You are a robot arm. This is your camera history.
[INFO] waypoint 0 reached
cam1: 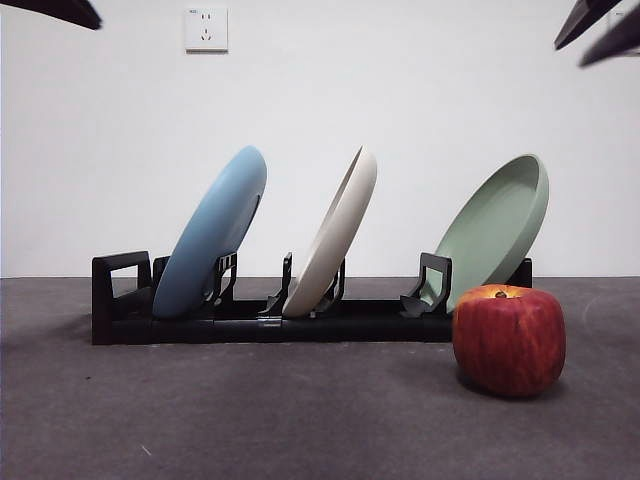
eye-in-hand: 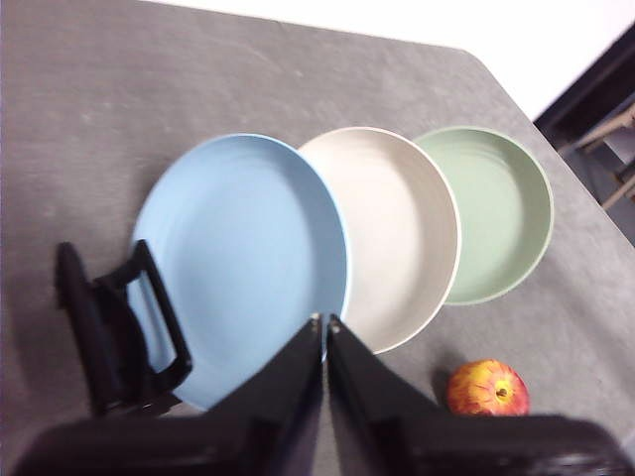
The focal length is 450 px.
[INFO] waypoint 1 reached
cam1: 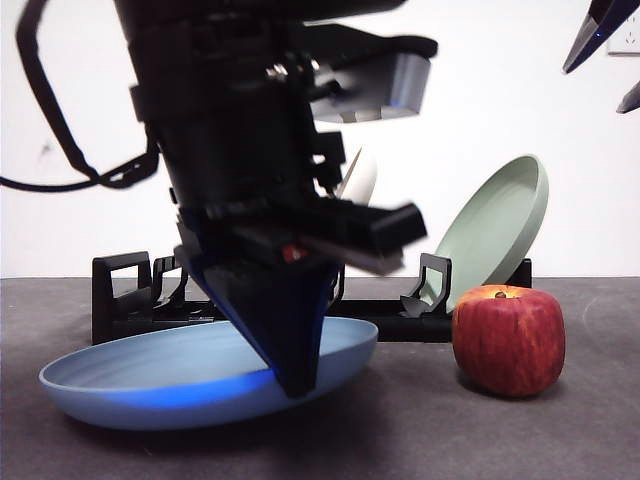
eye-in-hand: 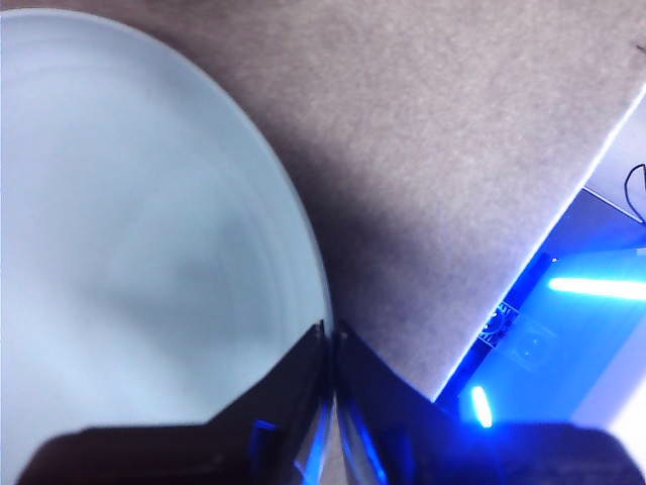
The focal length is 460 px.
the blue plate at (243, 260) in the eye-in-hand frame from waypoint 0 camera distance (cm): 35
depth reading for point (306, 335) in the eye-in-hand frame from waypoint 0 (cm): 11
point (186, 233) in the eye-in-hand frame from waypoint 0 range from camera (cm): 38
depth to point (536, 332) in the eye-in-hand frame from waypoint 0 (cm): 60
